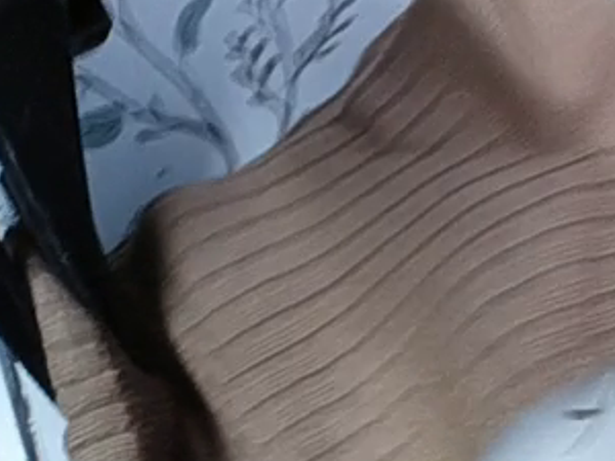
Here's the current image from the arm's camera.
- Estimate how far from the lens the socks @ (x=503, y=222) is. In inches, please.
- 5.0 in
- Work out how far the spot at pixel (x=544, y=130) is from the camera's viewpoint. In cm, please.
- 13.0 cm
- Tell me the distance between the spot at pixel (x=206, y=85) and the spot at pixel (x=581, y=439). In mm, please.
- 125 mm
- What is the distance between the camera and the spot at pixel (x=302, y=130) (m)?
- 0.156 m
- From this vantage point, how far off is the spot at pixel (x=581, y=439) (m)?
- 0.113 m
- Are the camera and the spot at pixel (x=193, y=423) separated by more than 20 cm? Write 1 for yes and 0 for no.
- 0
